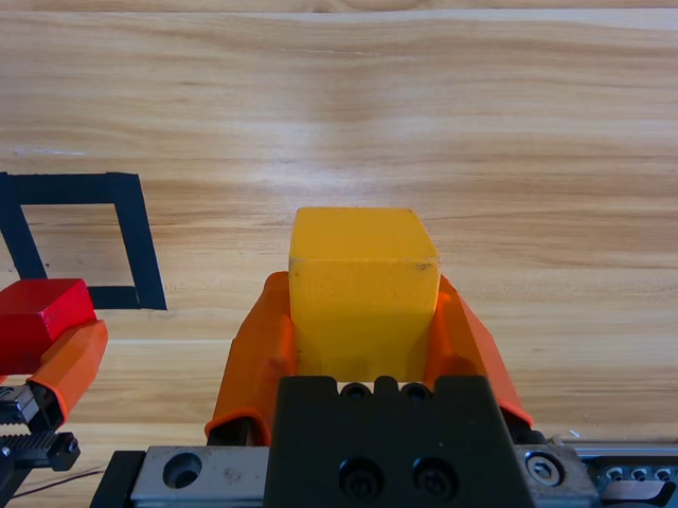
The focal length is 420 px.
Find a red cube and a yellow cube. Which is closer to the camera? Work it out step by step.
Red cube: at (38, 307), depth ≈ 21.6 cm
Yellow cube: at (363, 264), depth ≈ 11.0 cm
Depths: 11.0 < 21.6
Closer to the camera: yellow cube
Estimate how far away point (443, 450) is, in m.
0.068
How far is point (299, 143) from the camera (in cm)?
25.0
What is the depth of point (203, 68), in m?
0.230
